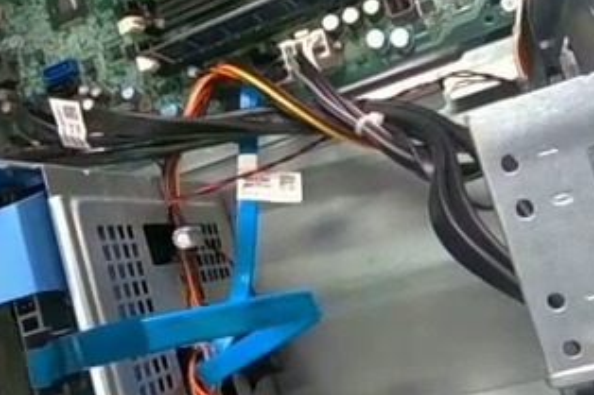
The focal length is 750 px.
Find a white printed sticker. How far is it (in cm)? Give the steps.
Pixel: (262, 186)
Edges: (239, 188), (301, 188)
Apparent size = 301 - 239 = 62 px
True size ~ 2.4 cm
Depth = focal length * true size / apparent size = 750 * 2.4 / 62 = 29.0 cm
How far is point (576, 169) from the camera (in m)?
0.155
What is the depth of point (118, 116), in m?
0.284
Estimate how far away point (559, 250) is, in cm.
15.6
